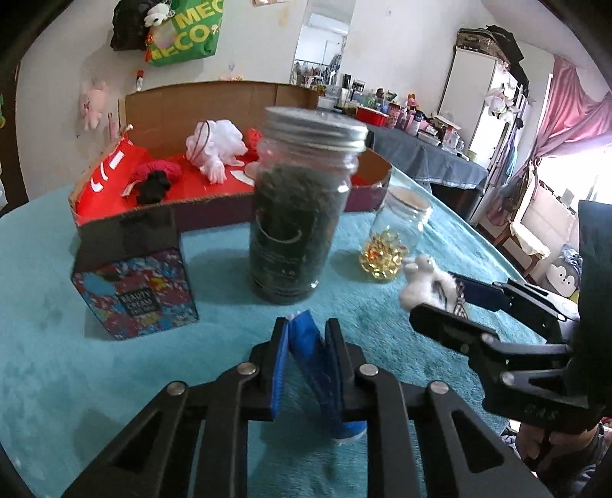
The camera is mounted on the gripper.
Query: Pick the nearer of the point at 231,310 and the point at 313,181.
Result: the point at 313,181
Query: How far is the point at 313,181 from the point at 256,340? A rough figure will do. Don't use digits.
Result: ten centimetres
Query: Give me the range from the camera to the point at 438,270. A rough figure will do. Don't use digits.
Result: fifteen centimetres
